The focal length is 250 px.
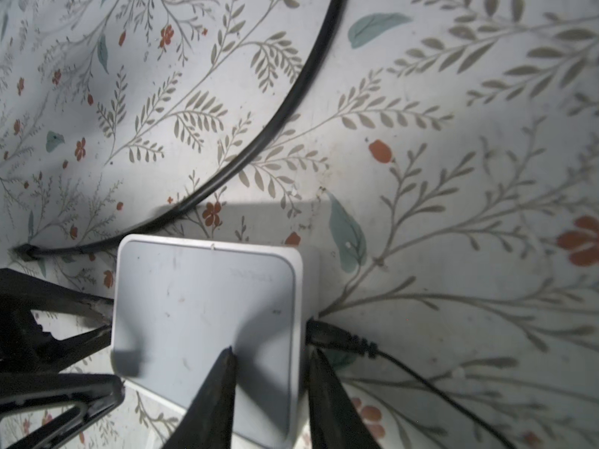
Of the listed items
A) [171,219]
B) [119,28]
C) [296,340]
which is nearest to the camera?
[296,340]

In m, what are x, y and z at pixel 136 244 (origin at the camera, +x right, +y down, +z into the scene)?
(-0.082, 0.009, 0.118)

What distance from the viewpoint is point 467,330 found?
0.295 ft

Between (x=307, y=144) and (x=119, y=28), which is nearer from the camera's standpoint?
(x=307, y=144)

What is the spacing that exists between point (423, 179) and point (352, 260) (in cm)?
3.8

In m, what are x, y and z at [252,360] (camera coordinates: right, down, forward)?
(-0.018, 0.047, 0.092)

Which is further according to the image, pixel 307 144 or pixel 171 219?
pixel 171 219

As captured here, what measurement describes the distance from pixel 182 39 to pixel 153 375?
0.17 meters

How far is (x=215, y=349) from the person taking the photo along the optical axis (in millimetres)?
98

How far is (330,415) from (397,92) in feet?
0.34

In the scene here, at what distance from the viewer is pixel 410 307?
96mm

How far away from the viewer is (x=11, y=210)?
0.22 metres

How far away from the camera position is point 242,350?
0.309 feet

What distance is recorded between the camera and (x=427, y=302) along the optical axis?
94mm

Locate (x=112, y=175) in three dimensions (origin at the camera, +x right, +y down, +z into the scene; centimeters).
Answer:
(-13.0, -3.2, 16.2)

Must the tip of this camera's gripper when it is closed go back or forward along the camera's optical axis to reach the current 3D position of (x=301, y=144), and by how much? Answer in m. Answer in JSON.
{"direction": "forward", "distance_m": 0.018}

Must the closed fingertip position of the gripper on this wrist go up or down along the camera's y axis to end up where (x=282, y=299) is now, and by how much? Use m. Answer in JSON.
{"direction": "up", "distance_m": 0.024}

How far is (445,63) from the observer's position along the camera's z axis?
95 millimetres

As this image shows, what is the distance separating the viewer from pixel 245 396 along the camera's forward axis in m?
0.09

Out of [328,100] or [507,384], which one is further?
[328,100]

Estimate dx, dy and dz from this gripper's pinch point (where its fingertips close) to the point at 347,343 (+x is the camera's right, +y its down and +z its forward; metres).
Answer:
(0.029, -0.006, 0.005)

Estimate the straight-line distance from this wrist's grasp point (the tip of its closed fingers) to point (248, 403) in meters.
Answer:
0.01

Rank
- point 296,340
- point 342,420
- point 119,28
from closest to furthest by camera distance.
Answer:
point 342,420, point 296,340, point 119,28

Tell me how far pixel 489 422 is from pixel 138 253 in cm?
14.9

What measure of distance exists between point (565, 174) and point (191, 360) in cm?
14.2

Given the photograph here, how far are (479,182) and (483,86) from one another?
30 mm

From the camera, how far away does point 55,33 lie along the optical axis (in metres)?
0.20
